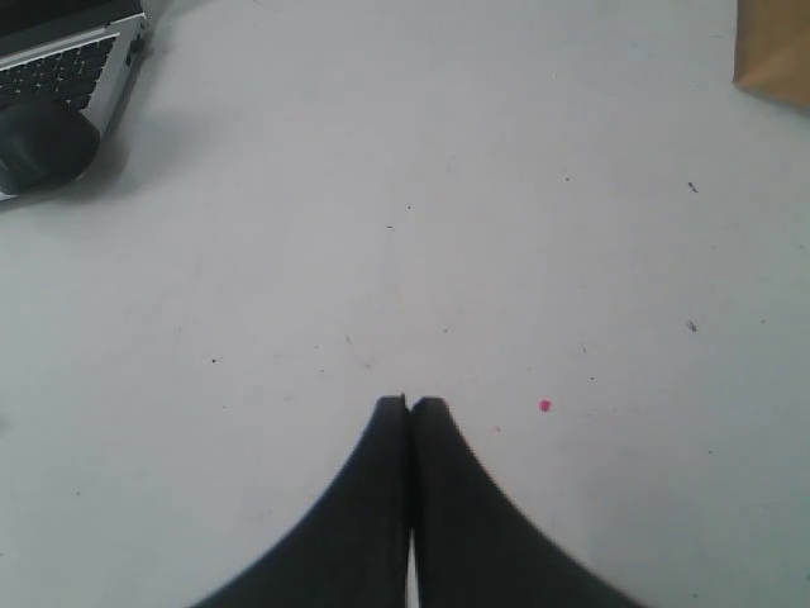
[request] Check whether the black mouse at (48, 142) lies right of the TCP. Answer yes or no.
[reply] no
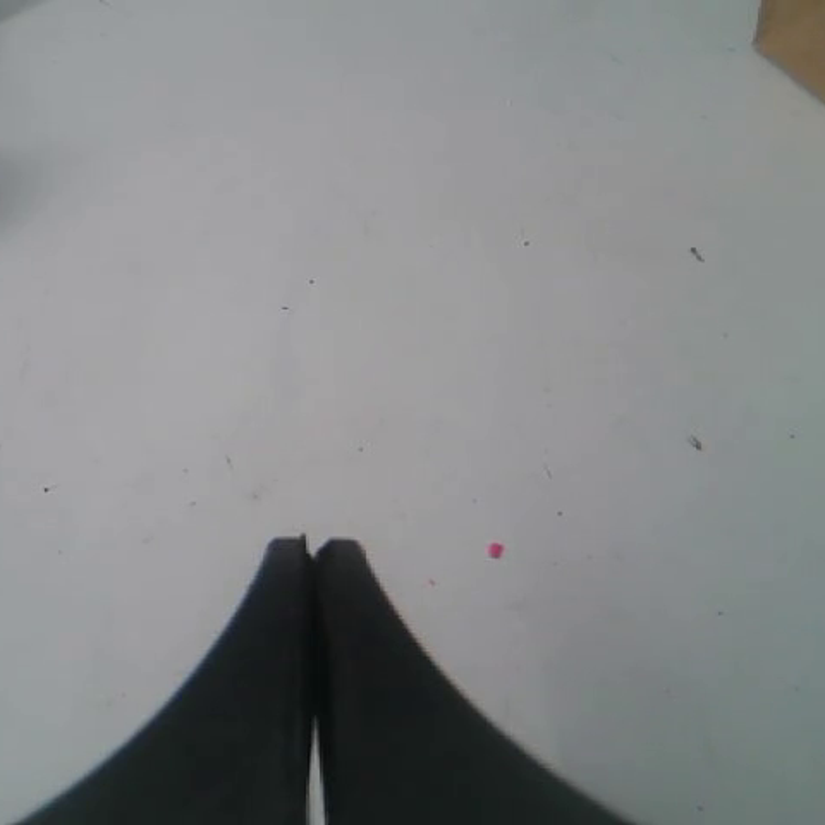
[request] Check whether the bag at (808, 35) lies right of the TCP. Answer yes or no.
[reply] yes
